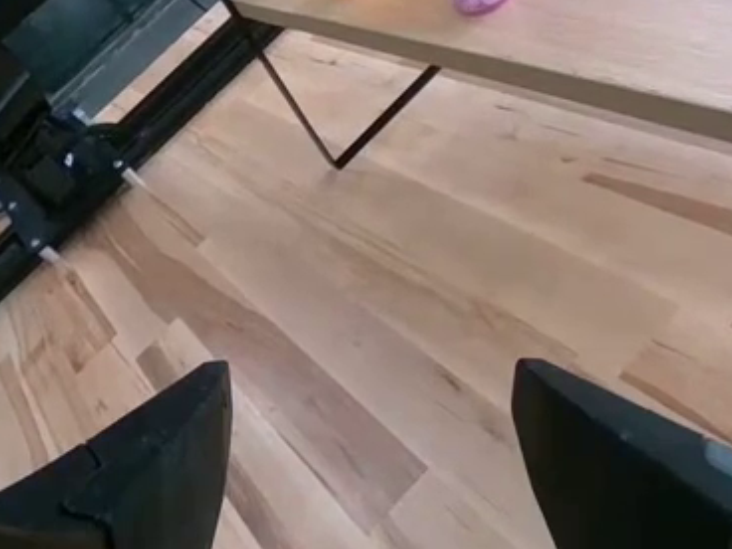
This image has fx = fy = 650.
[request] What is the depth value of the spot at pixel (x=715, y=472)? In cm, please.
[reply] 7 cm.
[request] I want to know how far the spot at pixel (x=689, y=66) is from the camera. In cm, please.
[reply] 19 cm.
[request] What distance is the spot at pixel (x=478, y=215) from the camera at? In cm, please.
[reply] 40 cm.
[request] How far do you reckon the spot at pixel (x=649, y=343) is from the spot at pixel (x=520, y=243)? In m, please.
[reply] 0.09 m.
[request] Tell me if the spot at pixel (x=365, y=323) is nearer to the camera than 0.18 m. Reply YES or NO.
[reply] NO.
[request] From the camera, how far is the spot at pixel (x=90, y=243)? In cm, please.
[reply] 58 cm.
